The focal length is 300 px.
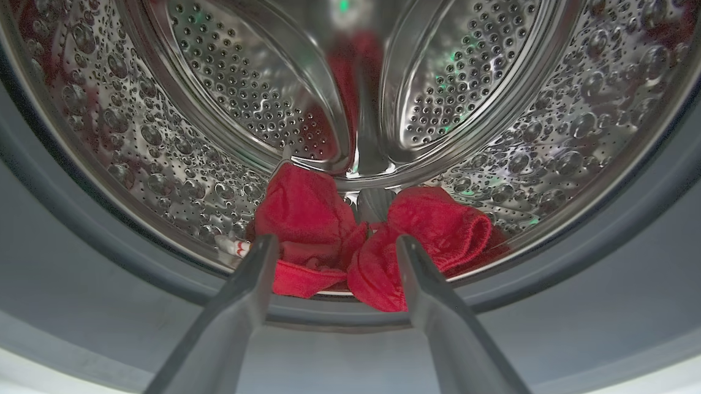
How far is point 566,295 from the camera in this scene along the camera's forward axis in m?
0.16

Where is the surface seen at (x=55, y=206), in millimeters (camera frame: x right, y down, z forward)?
(-117, 4, 111)

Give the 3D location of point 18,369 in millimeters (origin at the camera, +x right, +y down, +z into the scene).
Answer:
(-143, 74, 114)

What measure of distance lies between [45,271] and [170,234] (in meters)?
0.07

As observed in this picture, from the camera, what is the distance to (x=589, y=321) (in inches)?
5.67

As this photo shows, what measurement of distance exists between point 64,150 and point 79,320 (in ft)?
0.23

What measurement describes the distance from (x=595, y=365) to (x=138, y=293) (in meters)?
0.22

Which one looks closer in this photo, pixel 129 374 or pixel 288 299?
pixel 129 374

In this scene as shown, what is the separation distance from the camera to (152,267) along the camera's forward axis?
15.6 cm

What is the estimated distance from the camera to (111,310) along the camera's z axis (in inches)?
4.89

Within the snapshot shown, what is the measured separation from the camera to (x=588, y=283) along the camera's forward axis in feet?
0.50

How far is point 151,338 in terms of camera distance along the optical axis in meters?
0.14

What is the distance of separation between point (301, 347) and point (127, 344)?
0.301 feet

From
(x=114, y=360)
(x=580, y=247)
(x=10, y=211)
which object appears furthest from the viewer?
(x=580, y=247)

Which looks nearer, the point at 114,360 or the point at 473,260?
the point at 114,360

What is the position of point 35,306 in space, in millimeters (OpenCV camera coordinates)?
(-111, 38, 96)

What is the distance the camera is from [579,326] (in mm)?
147

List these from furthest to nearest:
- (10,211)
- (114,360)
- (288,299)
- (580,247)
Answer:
(288,299)
(580,247)
(114,360)
(10,211)

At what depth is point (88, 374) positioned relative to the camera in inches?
4.39

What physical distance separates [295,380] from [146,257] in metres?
0.11

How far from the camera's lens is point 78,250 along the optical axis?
0.12m

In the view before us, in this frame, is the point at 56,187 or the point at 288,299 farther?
the point at 288,299

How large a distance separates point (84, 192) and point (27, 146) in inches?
1.23
